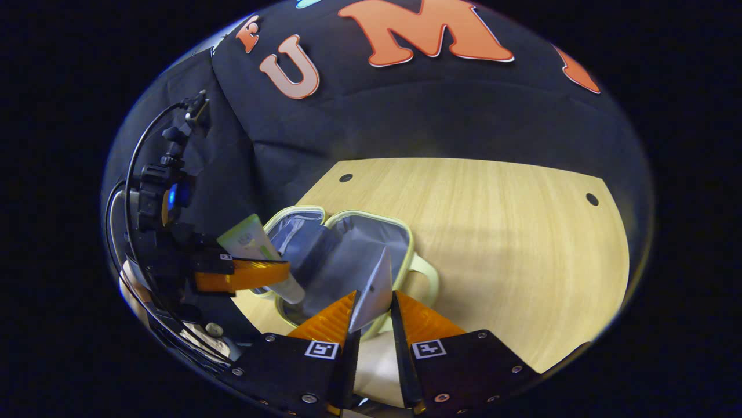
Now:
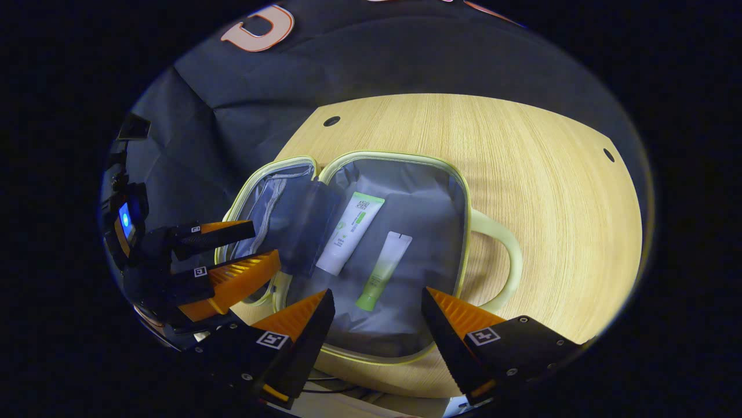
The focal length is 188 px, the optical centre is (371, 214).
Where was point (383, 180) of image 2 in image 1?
[368, 231]
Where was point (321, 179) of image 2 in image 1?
[326, 224]
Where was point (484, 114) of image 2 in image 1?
[464, 179]
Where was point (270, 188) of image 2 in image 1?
[291, 224]
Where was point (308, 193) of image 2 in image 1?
[316, 233]
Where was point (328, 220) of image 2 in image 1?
[326, 253]
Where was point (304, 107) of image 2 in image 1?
[326, 159]
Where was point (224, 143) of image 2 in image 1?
[256, 176]
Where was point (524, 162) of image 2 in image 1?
[484, 221]
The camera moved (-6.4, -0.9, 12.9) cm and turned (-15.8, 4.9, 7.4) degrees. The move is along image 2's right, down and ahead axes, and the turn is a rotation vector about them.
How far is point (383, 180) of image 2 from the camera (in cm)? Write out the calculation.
Match in image 1: (368, 231)
Lens distortion: small
With the camera's turn undone = (368, 231) rotated by (15.8, -4.9, -7.4) degrees = (351, 180)
Disparity in x = 351 - 383 = -32 px
Pixels from centre = 351 - 371 = -20 px
Depth = (focal length * move right - pixels from centre * move ahead) / disparity = (188 * (-6.4) - (-20) * 12.9) / (-32) = (-1203.2 - (-258)) / (-32) = -945.2 / (-32) = 29.5 cm
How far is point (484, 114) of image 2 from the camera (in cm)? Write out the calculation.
Match in image 1: (464, 179)
Lens distortion: too large to triangulate
Depth: about 31.9 cm
